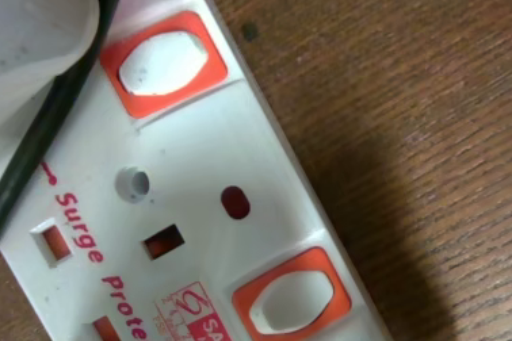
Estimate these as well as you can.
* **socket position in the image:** [201, 233]
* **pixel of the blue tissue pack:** Not in this picture.
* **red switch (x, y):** [289, 301]
